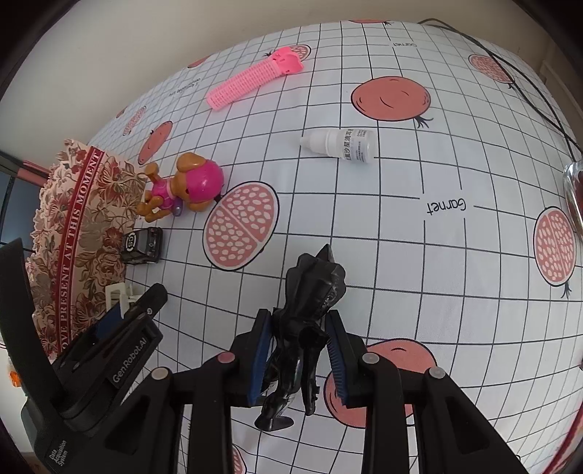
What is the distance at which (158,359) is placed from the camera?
0.170 m

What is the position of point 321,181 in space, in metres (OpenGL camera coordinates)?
(0.017, 0.051, -0.146)

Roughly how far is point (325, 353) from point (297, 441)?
0.247ft

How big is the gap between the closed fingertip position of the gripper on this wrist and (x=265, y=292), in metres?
0.029

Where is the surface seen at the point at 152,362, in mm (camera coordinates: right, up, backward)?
(-144, -106, -172)

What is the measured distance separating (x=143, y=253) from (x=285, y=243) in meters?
0.129

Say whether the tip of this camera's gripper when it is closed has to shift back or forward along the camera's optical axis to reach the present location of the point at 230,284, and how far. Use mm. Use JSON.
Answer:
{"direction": "forward", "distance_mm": 26}

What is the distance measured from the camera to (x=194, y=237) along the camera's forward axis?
17.3 cm

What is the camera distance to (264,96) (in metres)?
0.180

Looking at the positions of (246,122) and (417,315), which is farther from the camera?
(246,122)

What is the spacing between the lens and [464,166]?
115 mm

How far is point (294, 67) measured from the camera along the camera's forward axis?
167 mm

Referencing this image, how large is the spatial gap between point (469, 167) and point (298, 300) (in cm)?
14.7

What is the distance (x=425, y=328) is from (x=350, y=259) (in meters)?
0.062

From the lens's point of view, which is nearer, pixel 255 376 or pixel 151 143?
pixel 255 376

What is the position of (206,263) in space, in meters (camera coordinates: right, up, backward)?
(-0.070, -0.005, -0.165)

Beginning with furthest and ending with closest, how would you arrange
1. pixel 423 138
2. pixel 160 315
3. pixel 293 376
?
pixel 160 315
pixel 423 138
pixel 293 376

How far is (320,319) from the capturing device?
0.114 meters

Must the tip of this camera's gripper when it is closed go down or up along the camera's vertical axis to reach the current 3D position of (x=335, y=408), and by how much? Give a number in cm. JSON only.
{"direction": "down", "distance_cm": 6.0}

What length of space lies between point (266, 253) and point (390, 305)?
0.283ft

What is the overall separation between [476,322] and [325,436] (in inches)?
4.84

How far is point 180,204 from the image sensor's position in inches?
6.47

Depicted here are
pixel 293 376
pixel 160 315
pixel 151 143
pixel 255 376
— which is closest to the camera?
pixel 255 376

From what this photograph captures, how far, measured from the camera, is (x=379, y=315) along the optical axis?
12.1 cm

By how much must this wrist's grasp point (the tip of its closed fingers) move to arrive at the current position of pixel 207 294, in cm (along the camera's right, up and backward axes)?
(-6.8, 0.8, -3.1)

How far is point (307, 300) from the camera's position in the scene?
0.358ft
